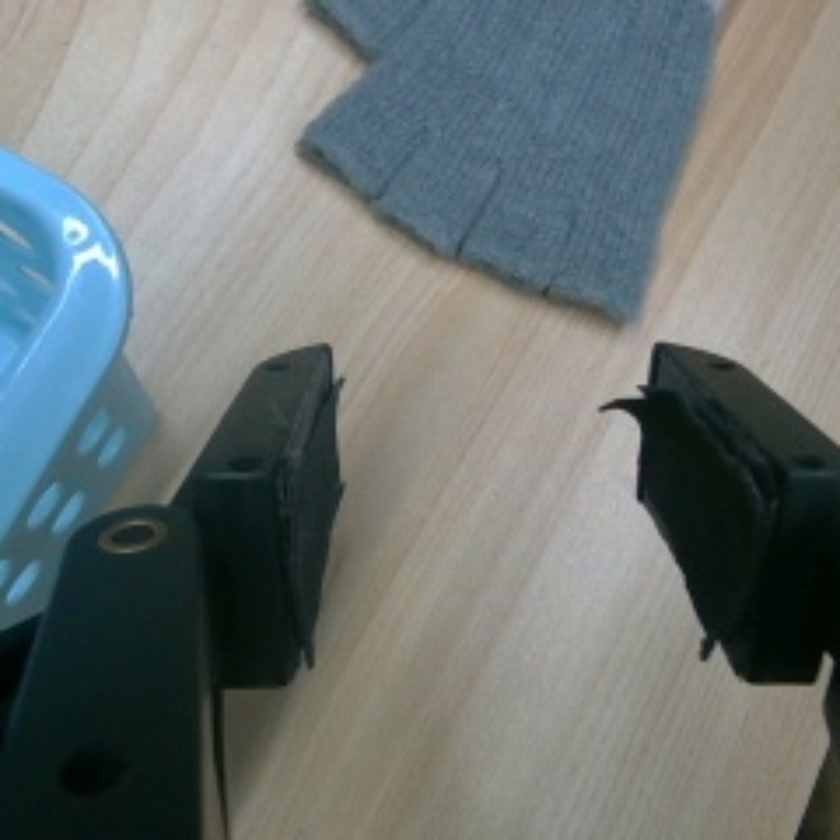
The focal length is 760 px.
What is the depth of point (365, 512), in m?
0.176
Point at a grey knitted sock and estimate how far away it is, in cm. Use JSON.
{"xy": [505, 134], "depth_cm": 20.0}
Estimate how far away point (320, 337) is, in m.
0.184
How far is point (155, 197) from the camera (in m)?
0.185
